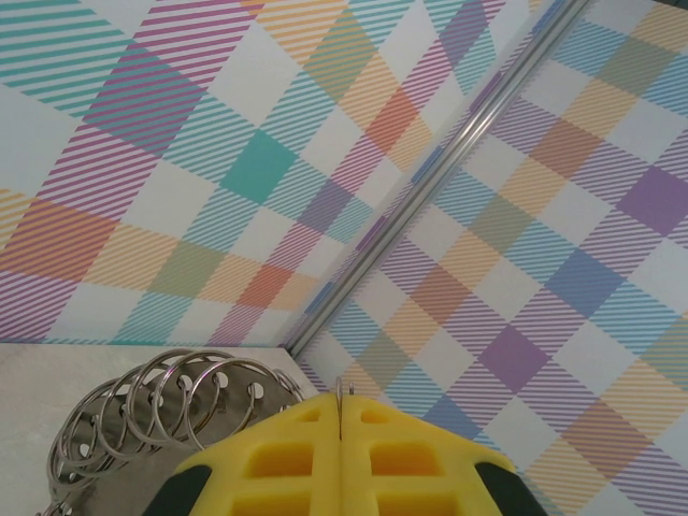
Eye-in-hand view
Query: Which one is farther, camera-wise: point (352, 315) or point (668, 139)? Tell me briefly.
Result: The more distant is point (352, 315).
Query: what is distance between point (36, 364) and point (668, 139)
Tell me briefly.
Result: Close to 954 millimeters.
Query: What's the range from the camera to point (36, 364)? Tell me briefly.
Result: Estimated at 451 millimeters.
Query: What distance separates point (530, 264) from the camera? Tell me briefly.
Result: Depth: 756 millimeters.
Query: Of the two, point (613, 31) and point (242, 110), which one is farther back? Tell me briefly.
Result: I'd go with point (613, 31).
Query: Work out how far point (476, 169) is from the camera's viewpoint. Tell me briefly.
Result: Approximately 835 millimeters.
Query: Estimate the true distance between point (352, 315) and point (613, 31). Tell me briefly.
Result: Close to 725 millimeters.
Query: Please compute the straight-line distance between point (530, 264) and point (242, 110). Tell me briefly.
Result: Somewhere around 560 millimeters.
